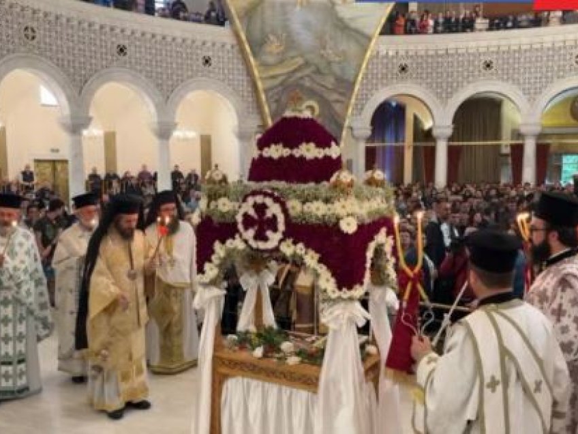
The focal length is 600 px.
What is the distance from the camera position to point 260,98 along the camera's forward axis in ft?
58.0

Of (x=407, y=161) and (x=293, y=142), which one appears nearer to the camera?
(x=293, y=142)

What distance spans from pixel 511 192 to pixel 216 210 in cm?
1263

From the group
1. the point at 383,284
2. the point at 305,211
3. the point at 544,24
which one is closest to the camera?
the point at 305,211

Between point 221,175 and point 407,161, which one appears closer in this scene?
point 221,175

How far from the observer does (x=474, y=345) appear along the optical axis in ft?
7.83

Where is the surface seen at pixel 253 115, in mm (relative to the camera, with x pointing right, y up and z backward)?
(-1070, 3027, -17828)

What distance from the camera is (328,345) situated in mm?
3500

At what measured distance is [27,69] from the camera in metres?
12.7

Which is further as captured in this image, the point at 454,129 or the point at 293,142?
the point at 454,129

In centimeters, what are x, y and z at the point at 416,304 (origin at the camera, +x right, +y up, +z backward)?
(63, -43, -294)

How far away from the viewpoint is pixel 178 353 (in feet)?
20.1

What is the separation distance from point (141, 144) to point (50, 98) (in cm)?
352

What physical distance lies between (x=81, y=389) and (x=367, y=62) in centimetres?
1436

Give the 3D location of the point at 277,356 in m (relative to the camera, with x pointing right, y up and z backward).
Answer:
(-0.08, -0.90, -3.87)

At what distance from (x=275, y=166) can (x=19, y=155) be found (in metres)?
16.5

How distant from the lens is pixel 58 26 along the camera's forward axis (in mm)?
13234

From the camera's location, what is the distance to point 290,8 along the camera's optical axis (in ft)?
56.4

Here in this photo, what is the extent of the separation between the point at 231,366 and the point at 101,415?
178 centimetres

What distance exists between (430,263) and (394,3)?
46.9 feet

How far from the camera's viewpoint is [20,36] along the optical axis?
40.7ft

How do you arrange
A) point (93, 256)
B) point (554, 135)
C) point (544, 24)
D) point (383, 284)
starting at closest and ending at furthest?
point (383, 284)
point (93, 256)
point (544, 24)
point (554, 135)

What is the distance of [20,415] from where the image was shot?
5008mm
